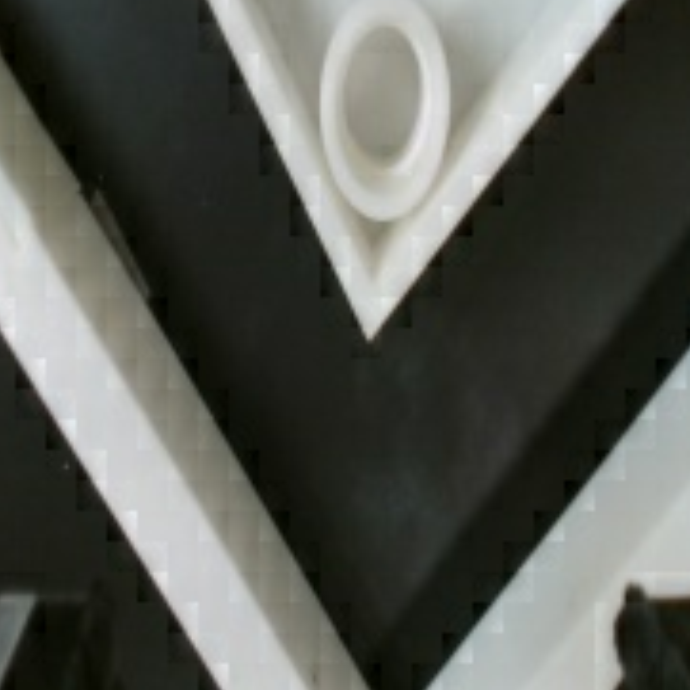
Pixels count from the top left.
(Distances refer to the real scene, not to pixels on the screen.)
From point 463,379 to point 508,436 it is 1.9 cm.
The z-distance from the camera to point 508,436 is 19.7 cm.
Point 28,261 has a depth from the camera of 16.7 cm.
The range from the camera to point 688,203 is 18.2 cm.
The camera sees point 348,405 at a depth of 19.7 cm.
